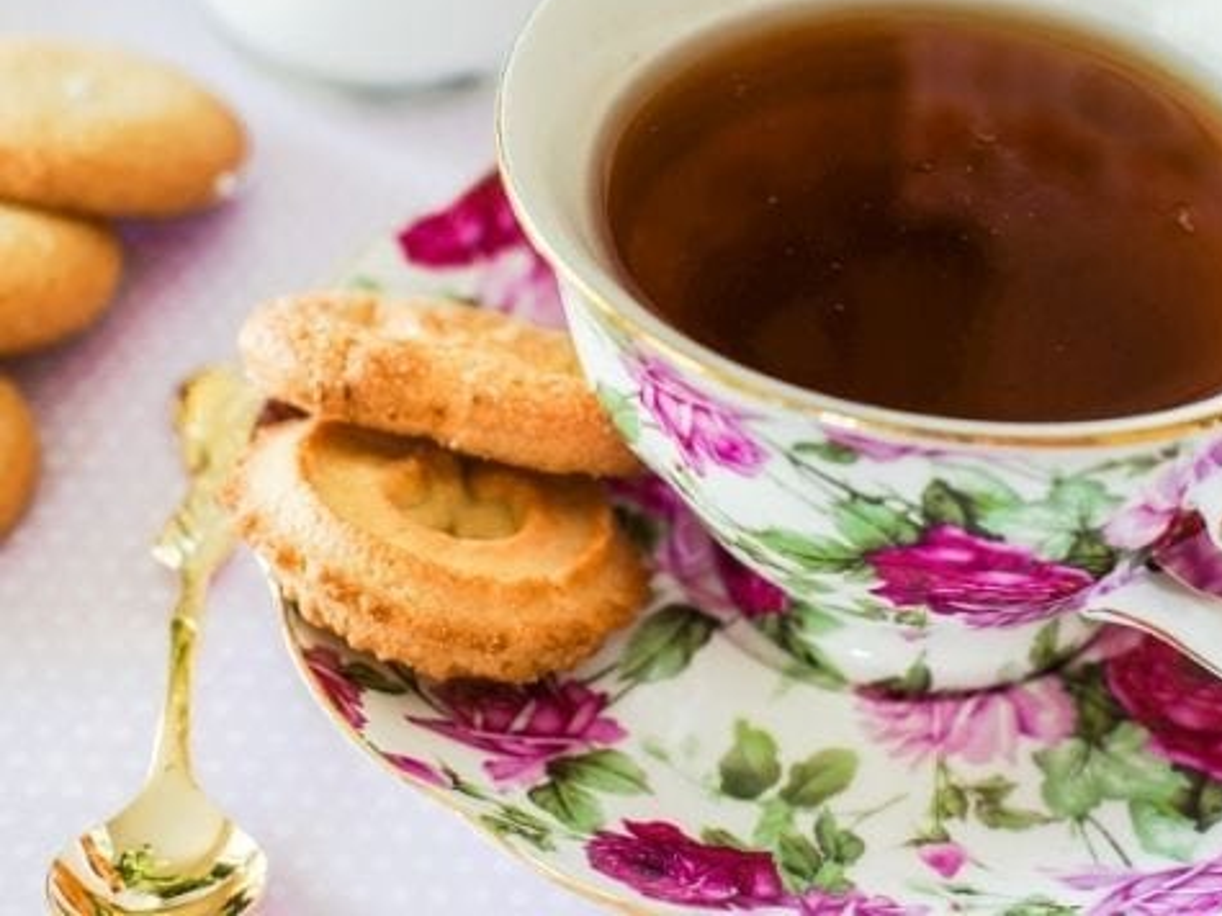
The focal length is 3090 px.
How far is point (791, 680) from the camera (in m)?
0.340
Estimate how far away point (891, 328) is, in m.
0.331
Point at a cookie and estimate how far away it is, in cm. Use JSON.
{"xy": [438, 549], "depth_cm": 32.2}
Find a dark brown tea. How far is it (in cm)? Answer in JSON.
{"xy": [958, 217], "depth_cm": 34.5}
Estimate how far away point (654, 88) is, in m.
0.348
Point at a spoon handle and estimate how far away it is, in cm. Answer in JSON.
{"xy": [199, 536], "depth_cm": 35.2}
